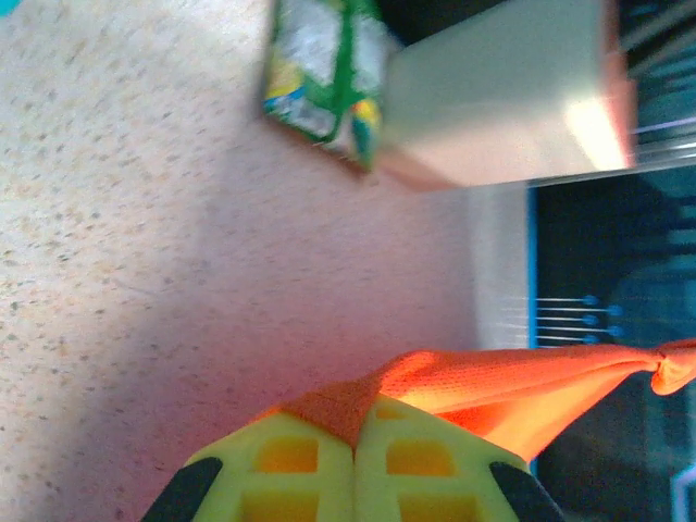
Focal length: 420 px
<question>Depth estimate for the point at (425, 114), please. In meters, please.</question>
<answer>0.37</answer>
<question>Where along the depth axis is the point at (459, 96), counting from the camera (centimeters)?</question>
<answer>35</answer>
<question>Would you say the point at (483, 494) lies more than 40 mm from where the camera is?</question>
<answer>Yes.</answer>
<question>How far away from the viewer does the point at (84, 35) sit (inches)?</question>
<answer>9</answer>
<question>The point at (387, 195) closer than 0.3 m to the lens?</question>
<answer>No.</answer>
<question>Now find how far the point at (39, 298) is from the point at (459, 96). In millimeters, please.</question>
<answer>319</answer>
